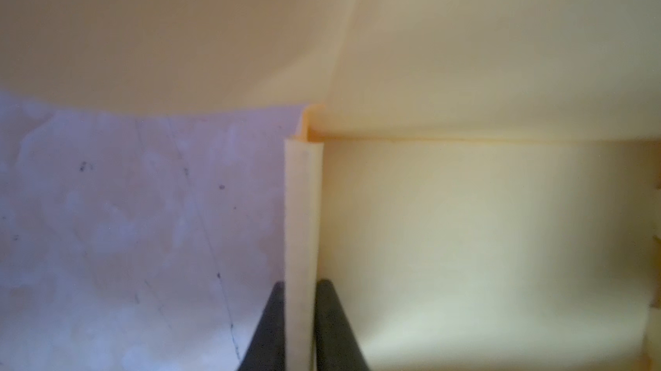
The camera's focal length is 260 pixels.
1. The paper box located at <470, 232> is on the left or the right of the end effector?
right
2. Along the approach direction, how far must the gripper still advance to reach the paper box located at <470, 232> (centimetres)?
0.9
